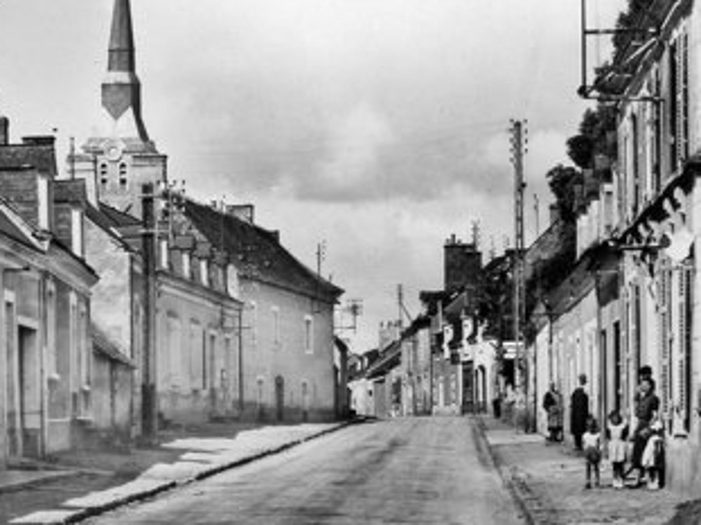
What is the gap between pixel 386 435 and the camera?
5339 centimetres

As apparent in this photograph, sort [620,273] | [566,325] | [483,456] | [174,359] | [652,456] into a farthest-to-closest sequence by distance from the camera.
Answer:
1. [174,359]
2. [566,325]
3. [483,456]
4. [620,273]
5. [652,456]

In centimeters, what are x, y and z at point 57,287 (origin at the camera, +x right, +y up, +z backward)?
(-607, -51, -3956)

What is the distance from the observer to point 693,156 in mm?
23246

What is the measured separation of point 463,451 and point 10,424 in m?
11.7

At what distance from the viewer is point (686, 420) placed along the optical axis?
24998 mm

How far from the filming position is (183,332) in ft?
205

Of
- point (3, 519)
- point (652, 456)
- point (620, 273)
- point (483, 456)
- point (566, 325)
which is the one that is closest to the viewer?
point (3, 519)

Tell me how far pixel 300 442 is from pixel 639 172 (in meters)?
20.4

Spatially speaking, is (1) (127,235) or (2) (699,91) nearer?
(2) (699,91)

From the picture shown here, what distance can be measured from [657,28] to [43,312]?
15702 millimetres

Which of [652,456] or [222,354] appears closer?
[652,456]

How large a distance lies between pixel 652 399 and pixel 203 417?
40.2 meters

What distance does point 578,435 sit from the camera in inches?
1402

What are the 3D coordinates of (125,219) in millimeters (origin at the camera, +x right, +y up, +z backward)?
(-7924, 1505, -67139)

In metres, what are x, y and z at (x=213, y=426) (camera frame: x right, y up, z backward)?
(-4.22, -5.05, -58.89)

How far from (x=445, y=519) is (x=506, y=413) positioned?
49.7 m

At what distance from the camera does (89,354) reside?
4306 cm

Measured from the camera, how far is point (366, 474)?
3222cm

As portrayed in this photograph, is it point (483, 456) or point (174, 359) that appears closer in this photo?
point (483, 456)

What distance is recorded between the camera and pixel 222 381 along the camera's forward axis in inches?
2722

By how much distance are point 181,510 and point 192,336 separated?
40.3m

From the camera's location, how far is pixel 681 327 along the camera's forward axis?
25173 mm
